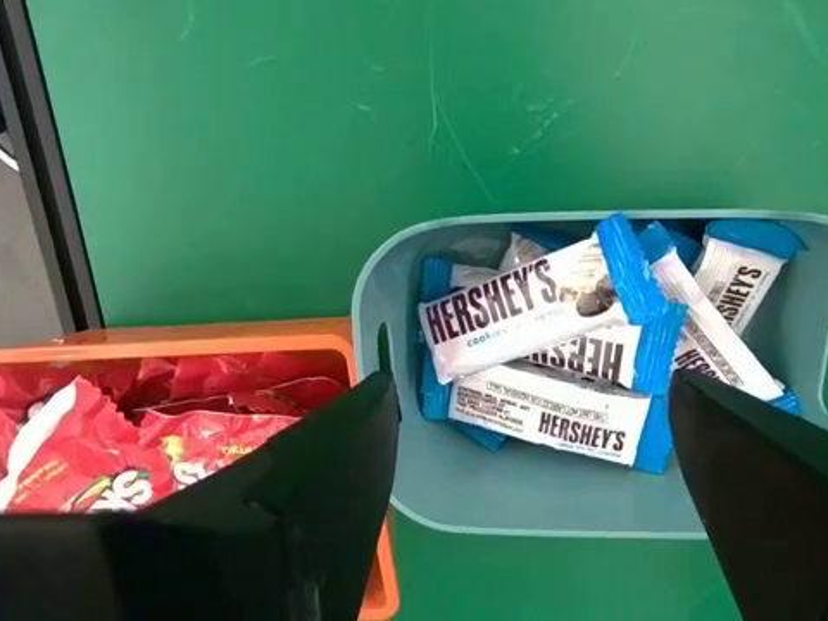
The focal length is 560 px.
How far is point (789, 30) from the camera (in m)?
0.19
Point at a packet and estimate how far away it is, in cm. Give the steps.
Pixel: (751, 247)
Edge pixels: (709, 300), (767, 220)
Span in pixels = √((767 − 709)² + (300 − 220)²) = 99 px
True span ≈ 3.2 cm
Distance = focal length × true span ÷ span in pixels = 560 × 3.2 ÷ 99 = 18.1 cm
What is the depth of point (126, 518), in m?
0.04
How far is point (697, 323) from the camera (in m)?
0.19
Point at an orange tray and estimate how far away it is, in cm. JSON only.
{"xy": [318, 337], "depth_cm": 17.5}
